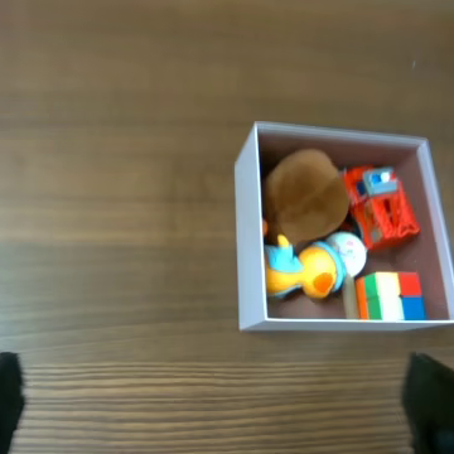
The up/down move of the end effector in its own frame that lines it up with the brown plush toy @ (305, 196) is 82 millimetres down.
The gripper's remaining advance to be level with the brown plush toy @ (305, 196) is 317 millimetres.
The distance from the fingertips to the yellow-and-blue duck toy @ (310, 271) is 330 millimetres.
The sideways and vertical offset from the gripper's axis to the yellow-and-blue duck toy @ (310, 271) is 95 millimetres right and 148 millimetres down.
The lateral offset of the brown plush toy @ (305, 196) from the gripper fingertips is 91 millimetres right.
